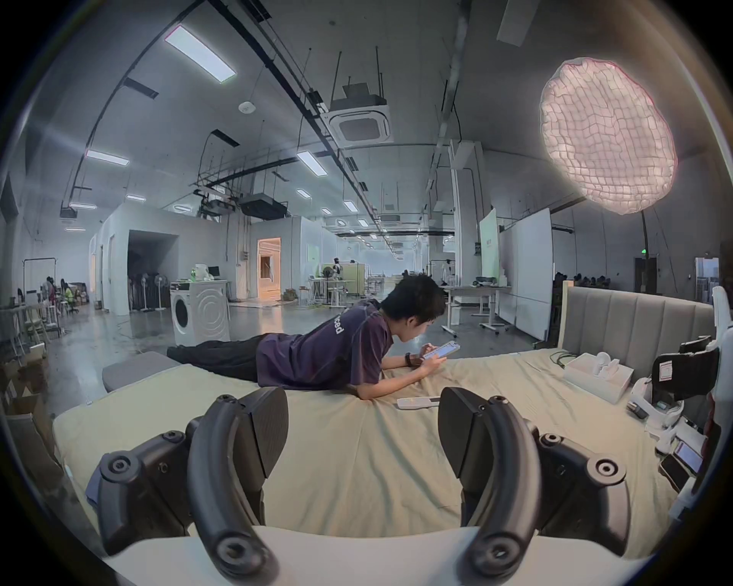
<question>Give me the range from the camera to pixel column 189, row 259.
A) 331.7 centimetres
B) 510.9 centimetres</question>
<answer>B)</answer>
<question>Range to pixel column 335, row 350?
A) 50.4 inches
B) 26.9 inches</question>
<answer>B)</answer>
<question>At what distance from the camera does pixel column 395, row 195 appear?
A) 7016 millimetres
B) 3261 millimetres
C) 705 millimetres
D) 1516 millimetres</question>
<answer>A)</answer>
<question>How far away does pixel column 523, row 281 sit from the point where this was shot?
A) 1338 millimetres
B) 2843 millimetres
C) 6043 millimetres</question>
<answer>B)</answer>
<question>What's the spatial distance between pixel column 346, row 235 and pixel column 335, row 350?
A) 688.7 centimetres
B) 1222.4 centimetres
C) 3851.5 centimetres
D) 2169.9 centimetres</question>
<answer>A)</answer>
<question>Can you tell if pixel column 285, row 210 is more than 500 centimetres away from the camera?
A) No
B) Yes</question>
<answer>B)</answer>
